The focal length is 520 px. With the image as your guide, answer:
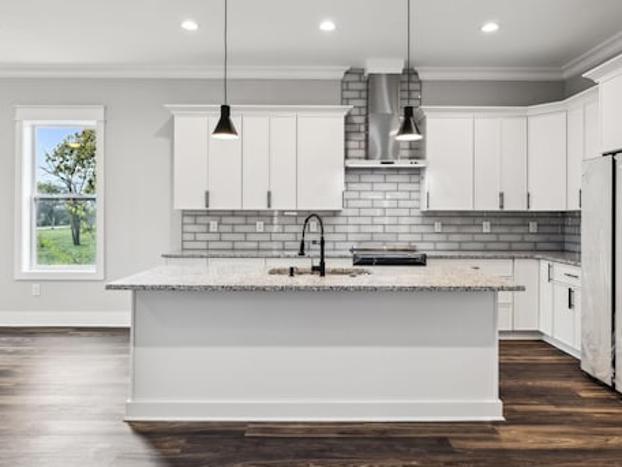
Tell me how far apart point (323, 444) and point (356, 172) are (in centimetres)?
337

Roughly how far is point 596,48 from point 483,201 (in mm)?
1788

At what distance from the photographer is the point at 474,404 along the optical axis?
3096mm

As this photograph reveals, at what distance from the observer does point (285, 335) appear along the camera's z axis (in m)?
3.11

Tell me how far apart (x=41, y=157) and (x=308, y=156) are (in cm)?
308

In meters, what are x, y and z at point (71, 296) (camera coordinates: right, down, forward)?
(-2.64, 0.70, 5.77)

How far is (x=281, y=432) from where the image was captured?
2.96 meters

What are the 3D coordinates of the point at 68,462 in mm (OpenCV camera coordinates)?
(-1202, 1133, 2627)

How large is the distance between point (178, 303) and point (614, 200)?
297 cm

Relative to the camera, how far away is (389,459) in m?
2.63

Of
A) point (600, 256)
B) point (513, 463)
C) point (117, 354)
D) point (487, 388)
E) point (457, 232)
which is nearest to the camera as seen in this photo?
point (513, 463)

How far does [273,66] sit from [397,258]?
8.01ft

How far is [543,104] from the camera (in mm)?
5319

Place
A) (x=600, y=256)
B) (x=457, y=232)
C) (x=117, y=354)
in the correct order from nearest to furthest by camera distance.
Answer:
(x=600, y=256)
(x=117, y=354)
(x=457, y=232)

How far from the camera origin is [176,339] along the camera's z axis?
311 cm

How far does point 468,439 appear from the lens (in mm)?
2855

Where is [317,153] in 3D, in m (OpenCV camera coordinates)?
(0.06, -0.83, 5.30)

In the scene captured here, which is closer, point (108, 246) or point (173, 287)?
point (173, 287)

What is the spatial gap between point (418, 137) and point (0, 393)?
133 inches

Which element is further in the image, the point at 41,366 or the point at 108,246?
the point at 108,246

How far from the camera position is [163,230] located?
225 inches

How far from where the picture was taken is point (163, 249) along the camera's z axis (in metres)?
5.74

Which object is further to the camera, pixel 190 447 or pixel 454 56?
pixel 454 56
